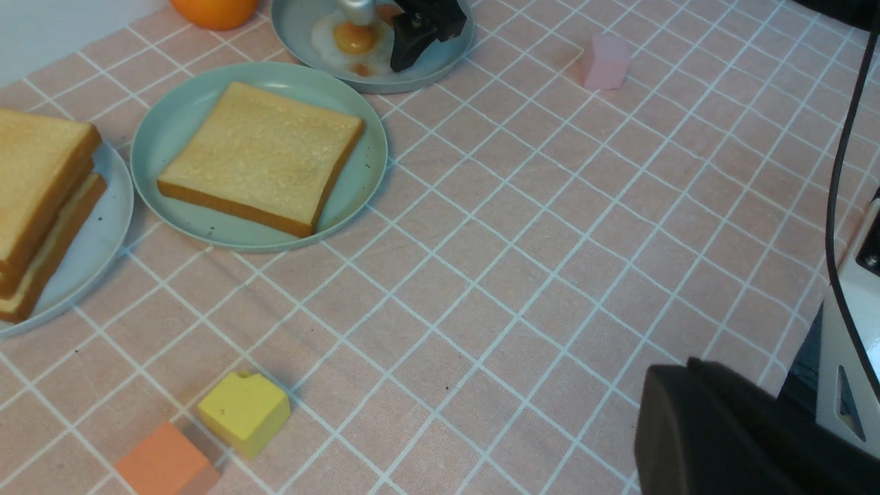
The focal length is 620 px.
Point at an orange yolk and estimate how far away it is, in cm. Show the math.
Pixel: (355, 38)
Endpoints: (334, 34), (374, 43)
Apparent size = √((374 - 334)² + (43 - 34)²) = 41 px
Actual size ≈ 3.9 cm
Distance from the camera = focal length · actual size / apparent size = 620 · 3.9 / 41 = 59.0 cm
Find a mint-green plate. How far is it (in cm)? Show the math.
Pixel: (172, 121)
Endpoints: (131, 157), (387, 157)
Apparent size = 387 - 131 = 256 px
Actual size ≈ 19.0 cm
Distance from the camera = focal length · actual size / apparent size = 620 · 19.0 / 256 = 46.0 cm
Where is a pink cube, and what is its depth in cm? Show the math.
Pixel: (603, 59)
Endpoints: (605, 35), (605, 89)
Apparent size = 89 - 35 = 54 px
Actual size ≈ 4.7 cm
Distance from the camera = focal length · actual size / apparent size = 620 · 4.7 / 54 = 54.0 cm
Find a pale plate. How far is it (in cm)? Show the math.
Pixel: (99, 239)
Endpoints: (37, 326), (126, 167)
Apparent size = √((126 - 37)² + (326 - 167)²) = 182 px
Actual size ≈ 12.8 cm
Distance from the camera = focal length · actual size / apparent size = 620 · 12.8 / 182 = 43.6 cm
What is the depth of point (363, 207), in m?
0.463
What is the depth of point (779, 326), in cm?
46.7
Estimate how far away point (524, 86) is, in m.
0.580
